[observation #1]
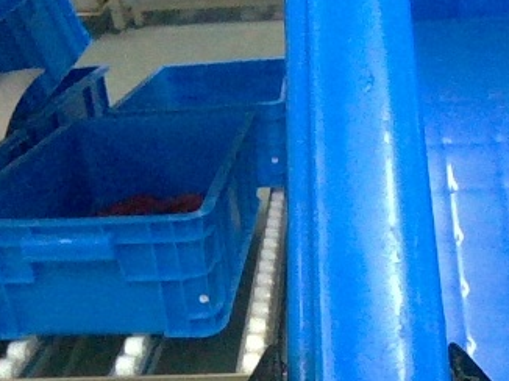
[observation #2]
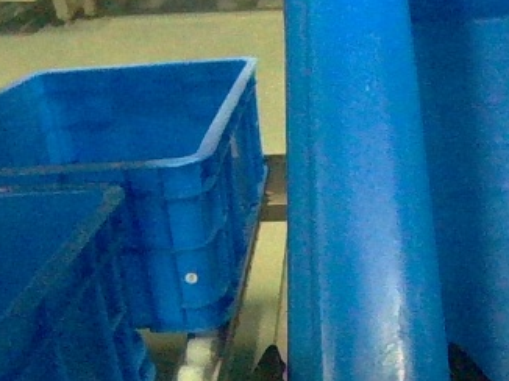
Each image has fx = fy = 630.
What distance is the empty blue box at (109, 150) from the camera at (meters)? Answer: 0.95
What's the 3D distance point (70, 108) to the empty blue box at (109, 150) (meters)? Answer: 0.08
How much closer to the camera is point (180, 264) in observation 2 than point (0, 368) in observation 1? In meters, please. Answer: 0.23
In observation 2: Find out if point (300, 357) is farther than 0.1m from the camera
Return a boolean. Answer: False
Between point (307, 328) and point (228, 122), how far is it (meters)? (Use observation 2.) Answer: 0.57
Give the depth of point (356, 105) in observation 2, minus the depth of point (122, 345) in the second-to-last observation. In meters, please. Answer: -0.69
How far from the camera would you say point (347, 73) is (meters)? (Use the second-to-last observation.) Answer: 0.09
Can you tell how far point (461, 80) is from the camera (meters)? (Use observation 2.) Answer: 0.27
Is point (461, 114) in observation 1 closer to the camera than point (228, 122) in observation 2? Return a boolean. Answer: True
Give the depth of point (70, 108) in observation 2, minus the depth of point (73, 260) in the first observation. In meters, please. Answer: 0.23
